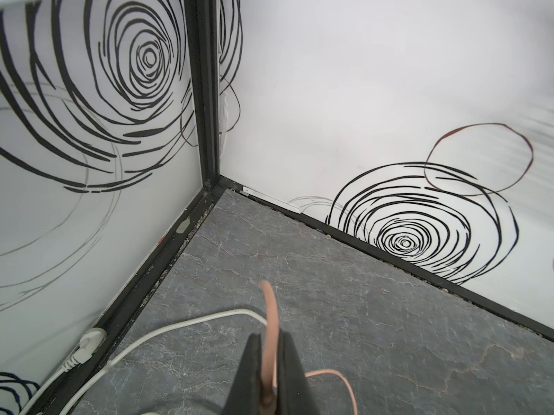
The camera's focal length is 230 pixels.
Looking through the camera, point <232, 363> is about 0.322 m away.
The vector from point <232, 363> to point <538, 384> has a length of 0.508 m.
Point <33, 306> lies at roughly 0.246 m from the camera.
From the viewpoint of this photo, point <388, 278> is 0.449 m away.
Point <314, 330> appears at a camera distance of 0.370 m.
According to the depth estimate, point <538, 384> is 0.394 m from the camera.
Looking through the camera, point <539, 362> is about 0.415 m away.
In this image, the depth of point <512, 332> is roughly 0.438 m.
